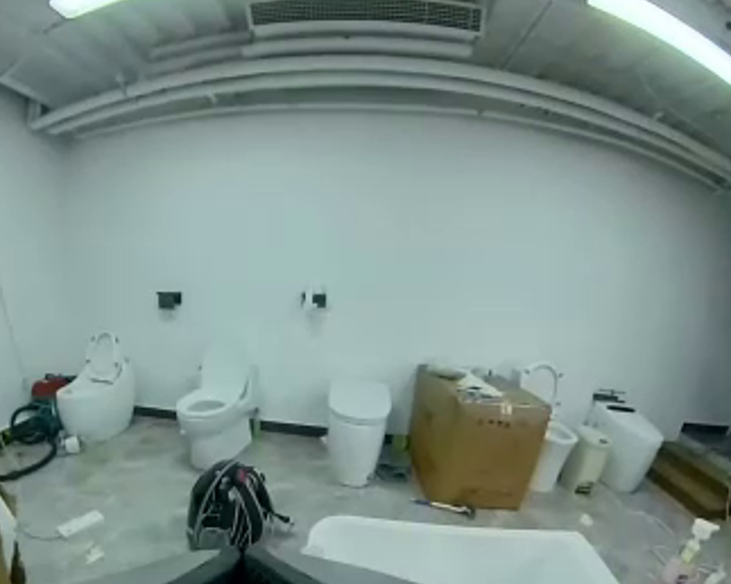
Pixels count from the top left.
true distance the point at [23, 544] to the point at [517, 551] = 192 cm
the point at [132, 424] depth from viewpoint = 212 cm
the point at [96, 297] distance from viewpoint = 230 cm
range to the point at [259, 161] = 244 cm
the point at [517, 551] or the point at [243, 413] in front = the point at [517, 551]
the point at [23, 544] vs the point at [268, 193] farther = the point at [268, 193]
